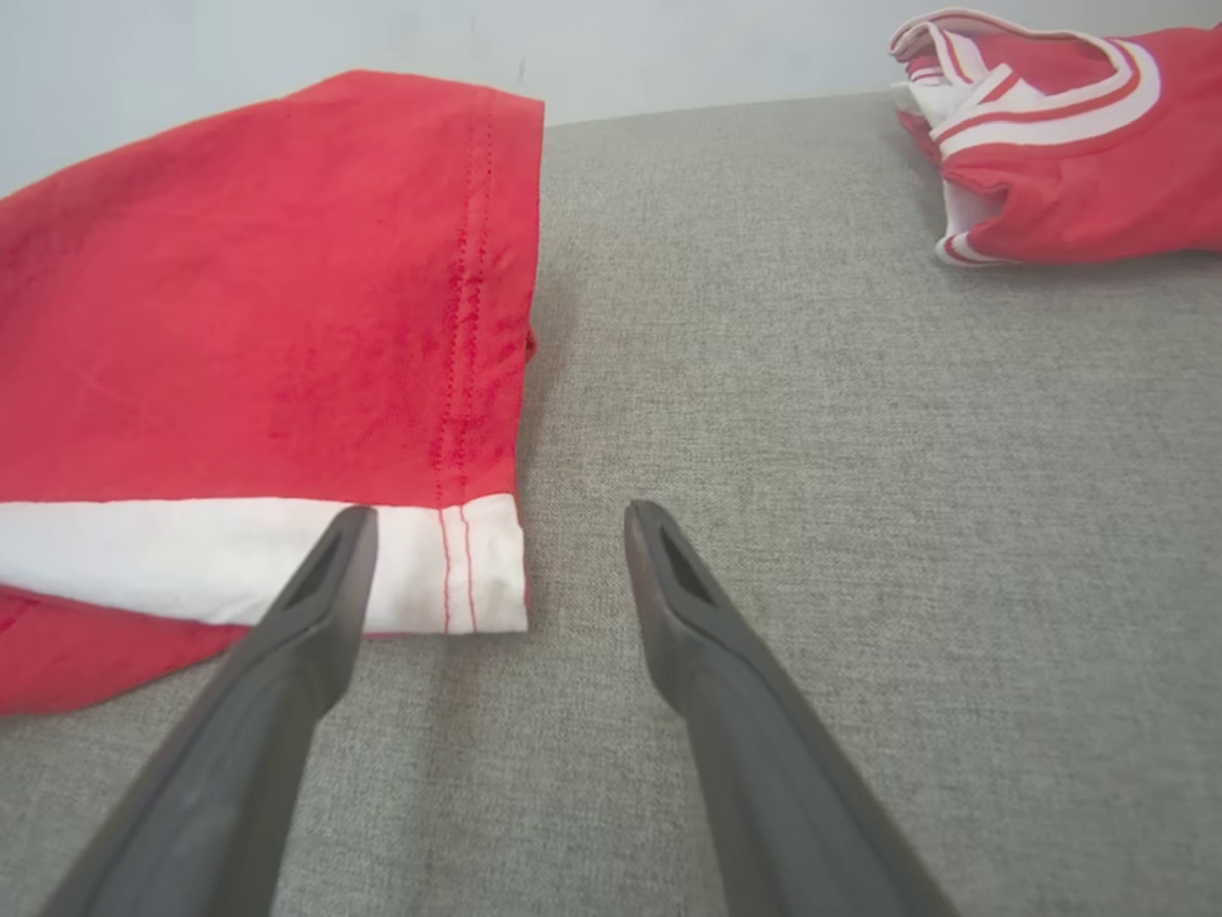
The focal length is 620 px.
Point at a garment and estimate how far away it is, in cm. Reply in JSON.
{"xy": [43, 450], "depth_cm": 16.6}
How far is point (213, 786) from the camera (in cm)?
6.5
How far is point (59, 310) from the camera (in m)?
0.17
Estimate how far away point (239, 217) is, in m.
0.17
